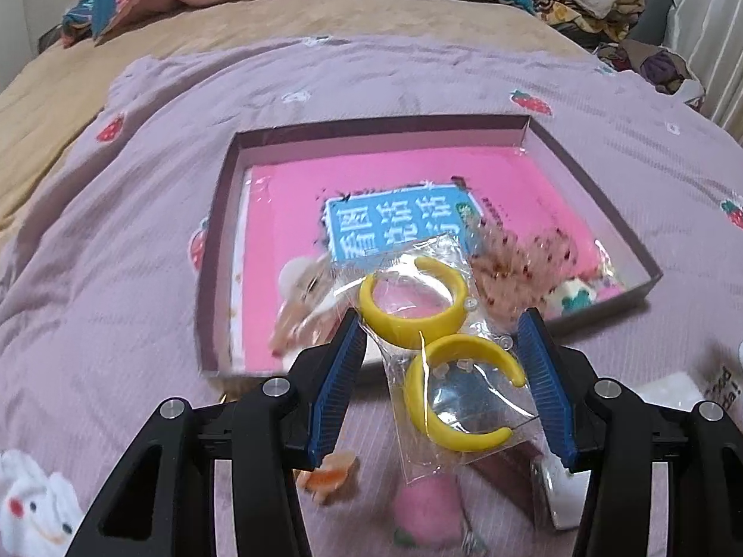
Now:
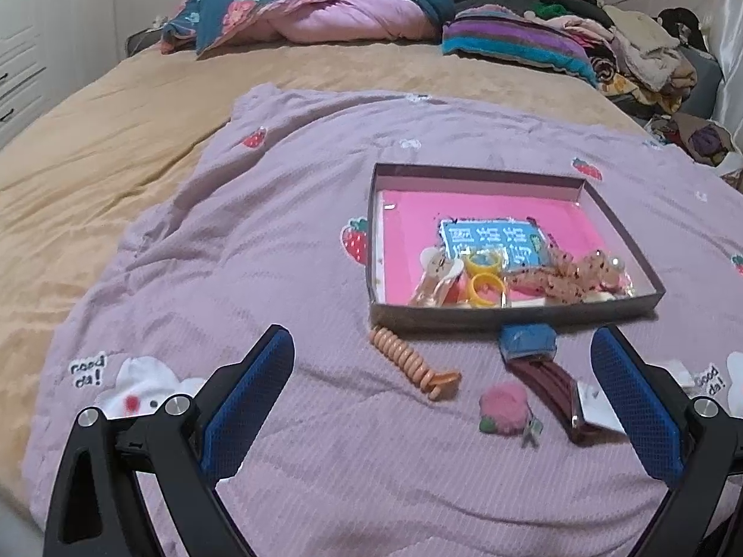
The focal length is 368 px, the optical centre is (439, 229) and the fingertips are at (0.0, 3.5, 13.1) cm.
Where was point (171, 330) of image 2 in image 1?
[26, 412]
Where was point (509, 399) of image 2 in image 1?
[431, 510]
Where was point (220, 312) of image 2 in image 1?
[62, 382]
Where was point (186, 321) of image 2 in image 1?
[34, 399]
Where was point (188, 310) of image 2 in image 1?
[35, 384]
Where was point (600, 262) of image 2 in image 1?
[563, 250]
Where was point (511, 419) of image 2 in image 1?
[440, 533]
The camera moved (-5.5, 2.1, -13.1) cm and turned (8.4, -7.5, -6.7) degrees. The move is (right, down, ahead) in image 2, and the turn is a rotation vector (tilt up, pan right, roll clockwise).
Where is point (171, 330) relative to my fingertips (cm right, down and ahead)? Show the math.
Match in image 1: (26, 412)
Lens distortion: too large to triangulate
Depth ≈ 24.7 cm
Right of the camera ≈ -23.2 cm
Down from the camera ≈ 8.8 cm
Offset = (right, down, depth) - fingertips = (-23.2, 8.8, 24.7) - (0.0, 3.5, 13.1) = (-23.2, 5.3, 11.6) cm
Would the fingertips close on that exact spot? no
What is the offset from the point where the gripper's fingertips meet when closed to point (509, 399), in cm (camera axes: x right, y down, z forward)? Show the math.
Match in image 1: (431, 510)
Lens distortion: too large to triangulate
Depth ≈ 24.1 cm
Right of the camera ≈ 5.1 cm
Down from the camera ≈ 12.2 cm
Offset = (right, down, depth) - fingertips = (5.1, 12.2, 24.1) - (0.0, 3.5, 13.1) = (5.1, 8.7, 11.0) cm
Would the fingertips close on that exact spot? no
